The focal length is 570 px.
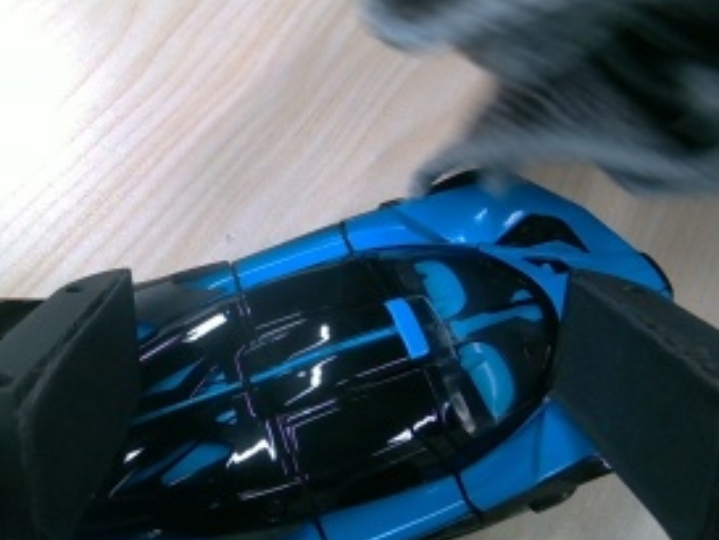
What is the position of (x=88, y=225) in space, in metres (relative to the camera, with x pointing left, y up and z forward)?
(0.073, 0.012, 0.146)

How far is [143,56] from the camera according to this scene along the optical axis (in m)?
0.18

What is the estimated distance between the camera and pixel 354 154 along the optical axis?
0.534 feet

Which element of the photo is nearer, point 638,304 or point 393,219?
point 638,304

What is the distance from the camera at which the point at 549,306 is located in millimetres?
117

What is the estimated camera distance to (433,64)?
7.17 inches

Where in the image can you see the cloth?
[630, 59]

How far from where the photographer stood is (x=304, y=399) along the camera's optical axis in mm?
93

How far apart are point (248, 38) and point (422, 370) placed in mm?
134

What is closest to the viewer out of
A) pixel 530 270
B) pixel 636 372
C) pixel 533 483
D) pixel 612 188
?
pixel 636 372

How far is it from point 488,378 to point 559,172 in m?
0.08

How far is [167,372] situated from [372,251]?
47 millimetres

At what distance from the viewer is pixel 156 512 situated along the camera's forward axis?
0.09 metres

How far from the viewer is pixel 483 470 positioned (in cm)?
10.0

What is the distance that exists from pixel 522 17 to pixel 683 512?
0.07 meters

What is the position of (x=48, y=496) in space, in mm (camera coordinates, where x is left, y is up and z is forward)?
(35, -26, 61)

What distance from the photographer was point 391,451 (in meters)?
0.10

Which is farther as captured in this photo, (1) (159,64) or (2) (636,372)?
(1) (159,64)
